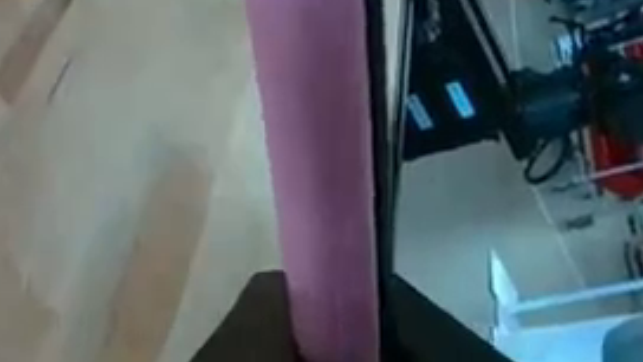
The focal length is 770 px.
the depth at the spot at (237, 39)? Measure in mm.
The camera is 361 mm from the spot at (237, 39).
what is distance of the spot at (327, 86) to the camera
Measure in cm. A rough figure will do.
6 cm from the camera.
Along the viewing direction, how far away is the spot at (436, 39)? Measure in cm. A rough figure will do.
It's about 70 cm away.
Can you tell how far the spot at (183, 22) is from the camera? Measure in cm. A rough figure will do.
Roughly 32 cm.
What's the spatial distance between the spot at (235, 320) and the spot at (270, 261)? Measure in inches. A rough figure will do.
Roughly 10 in.
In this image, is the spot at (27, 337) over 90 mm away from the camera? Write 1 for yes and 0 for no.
1
